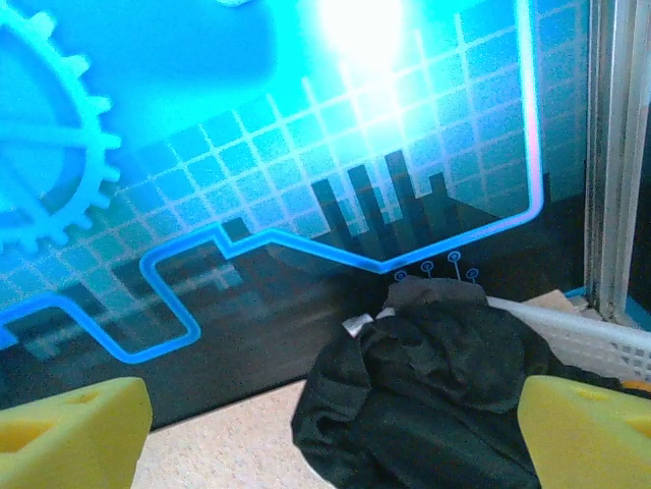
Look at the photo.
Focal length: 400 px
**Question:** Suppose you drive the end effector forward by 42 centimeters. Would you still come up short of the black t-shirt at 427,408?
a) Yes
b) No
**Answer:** b) No

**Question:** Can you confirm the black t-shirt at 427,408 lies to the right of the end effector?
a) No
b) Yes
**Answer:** b) Yes

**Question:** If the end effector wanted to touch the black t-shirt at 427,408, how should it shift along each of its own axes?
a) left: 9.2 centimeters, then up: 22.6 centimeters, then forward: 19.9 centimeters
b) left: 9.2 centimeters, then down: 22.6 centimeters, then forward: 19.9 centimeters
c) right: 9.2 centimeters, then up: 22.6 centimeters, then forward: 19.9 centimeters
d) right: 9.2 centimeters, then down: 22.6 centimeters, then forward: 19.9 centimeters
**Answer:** d) right: 9.2 centimeters, then down: 22.6 centimeters, then forward: 19.9 centimeters

